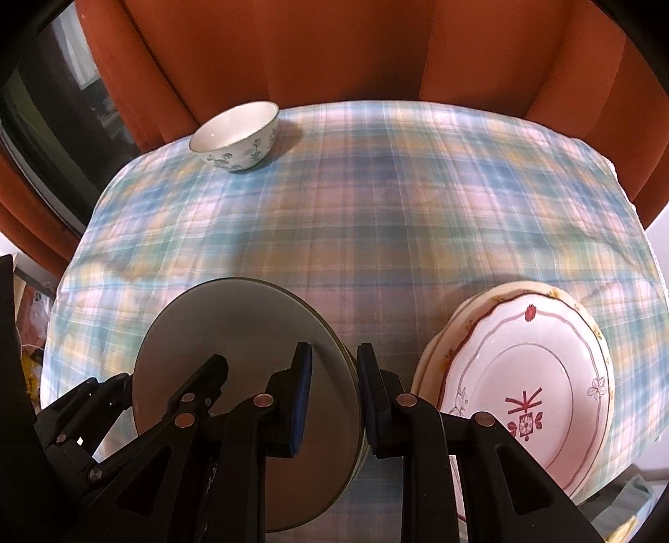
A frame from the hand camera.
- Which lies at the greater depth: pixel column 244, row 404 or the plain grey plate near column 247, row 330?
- The plain grey plate near column 247, row 330 is more distant.
